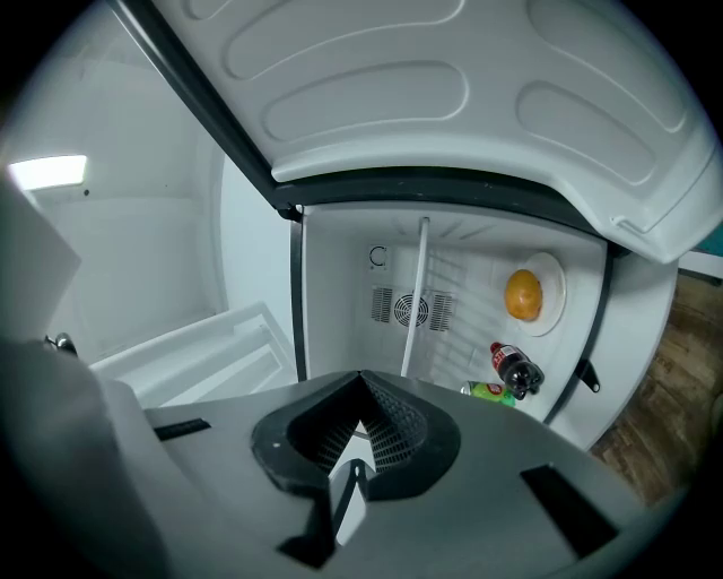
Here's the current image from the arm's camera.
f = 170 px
Straight-line distance, the surface at [375, 291] to the surface at [425, 278]: 127 mm.
The estimated depth of the surface at [375, 291] from the camera is 433 mm.
Going straight from the surface at [259, 345] to the surface at [465, 369] covers 1220 mm.
In camera coordinates, the surface at [425, 278] has a depth of 388 mm.
Straight-line distance, the surface at [367, 170] to the surface at [482, 155]: 85 mm.
